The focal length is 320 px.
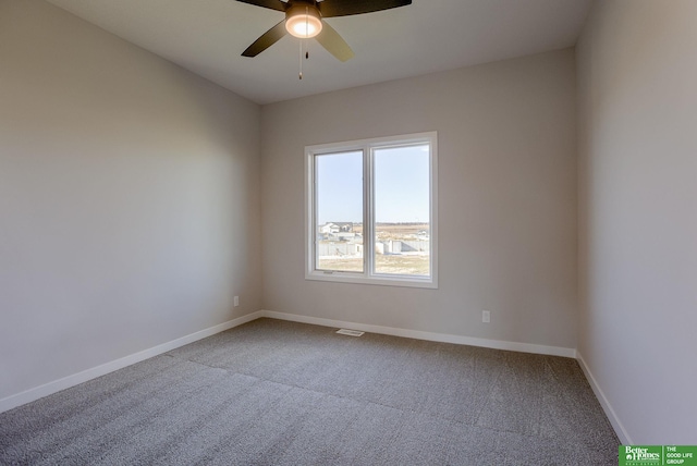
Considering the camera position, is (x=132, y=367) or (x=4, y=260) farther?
(x=132, y=367)

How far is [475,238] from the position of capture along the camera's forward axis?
3398 mm

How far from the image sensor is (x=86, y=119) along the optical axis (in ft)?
8.75

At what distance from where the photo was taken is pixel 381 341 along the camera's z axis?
11.8 ft

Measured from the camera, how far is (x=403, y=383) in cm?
264

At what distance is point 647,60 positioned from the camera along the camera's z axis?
1582 mm

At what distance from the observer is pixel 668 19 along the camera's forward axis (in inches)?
55.0

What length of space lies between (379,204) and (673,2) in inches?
113

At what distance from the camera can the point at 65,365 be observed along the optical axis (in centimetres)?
254

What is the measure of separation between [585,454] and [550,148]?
2.51 meters

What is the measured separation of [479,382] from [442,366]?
1.25 ft

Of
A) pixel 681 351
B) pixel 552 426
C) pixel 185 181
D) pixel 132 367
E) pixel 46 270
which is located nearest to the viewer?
pixel 681 351

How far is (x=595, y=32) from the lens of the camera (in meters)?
2.42

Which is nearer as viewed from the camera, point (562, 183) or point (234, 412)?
point (234, 412)

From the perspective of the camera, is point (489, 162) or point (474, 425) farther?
point (489, 162)

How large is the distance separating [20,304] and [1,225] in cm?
56

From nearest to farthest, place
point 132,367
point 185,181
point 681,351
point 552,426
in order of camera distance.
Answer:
point 681,351 < point 552,426 < point 132,367 < point 185,181

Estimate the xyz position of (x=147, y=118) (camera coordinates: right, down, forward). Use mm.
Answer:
(-1938, -1108, 3115)

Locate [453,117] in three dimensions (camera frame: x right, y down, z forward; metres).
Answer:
(1.13, -1.25, 3.48)

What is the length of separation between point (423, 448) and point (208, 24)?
11.5 ft

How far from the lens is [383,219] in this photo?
3.97m

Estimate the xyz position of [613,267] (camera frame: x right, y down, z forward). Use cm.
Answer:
(171, 22, 208)

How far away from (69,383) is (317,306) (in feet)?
8.11
